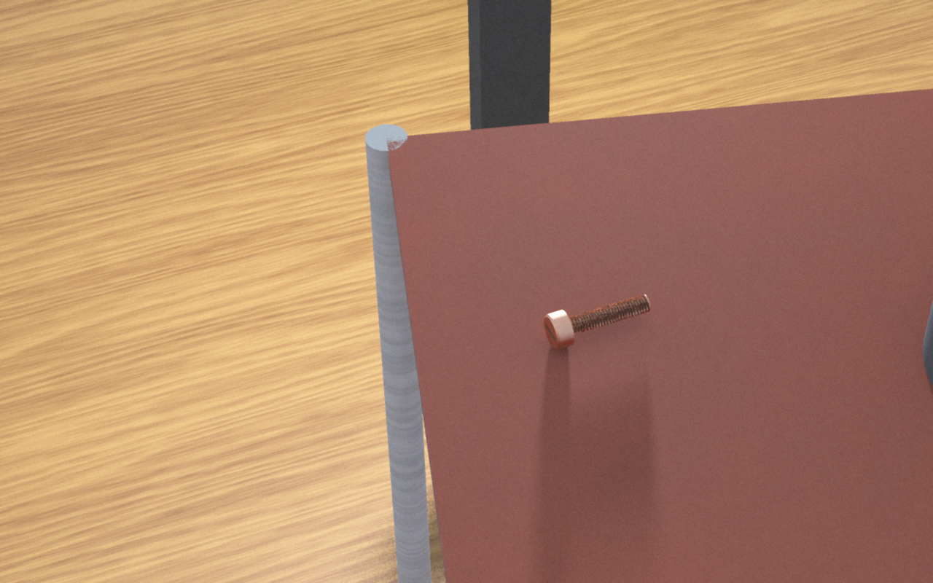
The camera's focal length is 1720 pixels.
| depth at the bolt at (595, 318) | 44 cm |
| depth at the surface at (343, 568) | 212 cm |
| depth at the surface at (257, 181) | 266 cm |
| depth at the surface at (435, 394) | 44 cm |
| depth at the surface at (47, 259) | 254 cm |
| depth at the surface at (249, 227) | 258 cm |
